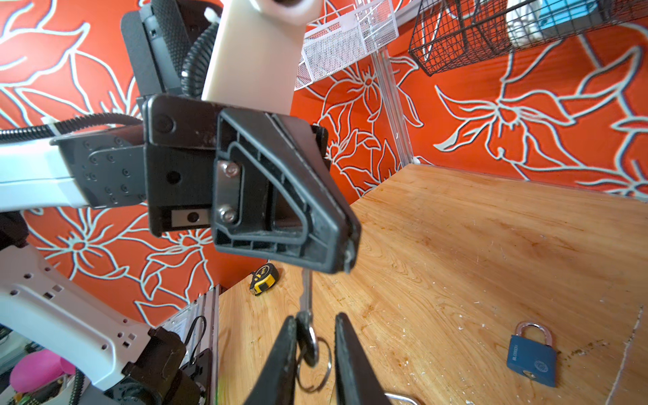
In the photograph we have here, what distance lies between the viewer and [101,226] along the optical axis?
1.763 feet

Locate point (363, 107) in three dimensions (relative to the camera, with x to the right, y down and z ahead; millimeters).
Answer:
(150, -267, 729)

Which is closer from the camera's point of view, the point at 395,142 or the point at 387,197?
the point at 387,197

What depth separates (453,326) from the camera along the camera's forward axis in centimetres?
31.7

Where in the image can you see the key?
(306,294)

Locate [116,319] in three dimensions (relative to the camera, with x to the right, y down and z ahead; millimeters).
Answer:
(-273, 159, 309)

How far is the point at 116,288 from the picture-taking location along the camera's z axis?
0.58 meters

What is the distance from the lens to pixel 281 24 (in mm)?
106

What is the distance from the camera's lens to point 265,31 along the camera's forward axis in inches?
4.11

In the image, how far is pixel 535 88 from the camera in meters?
0.42

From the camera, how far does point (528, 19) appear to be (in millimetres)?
273

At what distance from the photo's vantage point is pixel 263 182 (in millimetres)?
106

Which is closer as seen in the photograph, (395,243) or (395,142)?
(395,243)

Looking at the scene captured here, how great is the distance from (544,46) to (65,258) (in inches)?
41.12

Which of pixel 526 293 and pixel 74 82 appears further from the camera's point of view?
pixel 74 82

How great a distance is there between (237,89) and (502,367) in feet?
1.24

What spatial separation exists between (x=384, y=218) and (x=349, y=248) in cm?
55.3

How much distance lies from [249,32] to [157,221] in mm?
95
